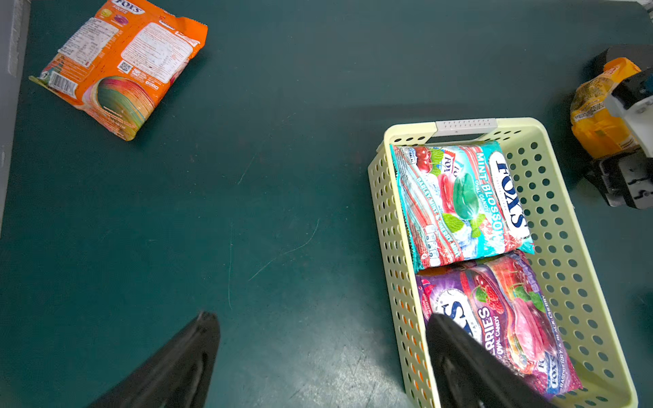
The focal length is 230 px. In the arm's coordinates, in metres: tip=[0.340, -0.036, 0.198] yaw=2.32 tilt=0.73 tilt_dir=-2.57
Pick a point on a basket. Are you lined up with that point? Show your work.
Basket: at (561, 261)
Where the gripper would land, going straight down: (299, 283)
Gap right in the picture: about 0.301 m
Gap up in the picture: about 0.022 m
Picture right, in the arm's axes = (cos(yaw), sin(yaw)) = (cos(2.32), sin(2.32)) = (-0.681, 0.732)
Picture up, in the arm's axes = (-sin(yaw), cos(yaw)) = (-0.732, -0.681)
Move = gap right * picture right + gap up * picture up = 0.301 * (-0.681, 0.732) + 0.022 * (-0.732, -0.681) = (-0.221, 0.205) m
Goal = tip + move = (0.340, -0.036) + (-0.221, 0.205) = (0.119, 0.169) m
Distance to move = sqrt((-0.221)^2 + 0.205^2) = 0.301 m
Lined up (within 0.02 m)? 0.301 >= 0.02, so no
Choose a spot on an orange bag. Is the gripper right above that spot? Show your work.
Orange bag: at (114, 68)
Where the gripper would land, going straight down: (299, 283)
Gap right in the picture: about -0.228 m
Gap up in the picture: about 0.234 m
Picture right, in the arm's axes = (cos(yaw), sin(yaw)) = (cos(2.32), sin(2.32)) = (-0.681, 0.732)
Picture up, in the arm's axes = (-sin(yaw), cos(yaw)) = (-0.732, -0.681)
Move = gap right * picture right + gap up * picture up = -0.228 * (-0.681, 0.732) + 0.234 * (-0.732, -0.681) = (-0.016, -0.326) m
Goal = tip + move = (0.340, -0.036) + (-0.016, -0.326) = (0.324, -0.362) m
Distance to move = sqrt((-0.016)^2 + (-0.326)^2) = 0.326 m
Lined up (within 0.02 m)? 0.326 >= 0.02, so no
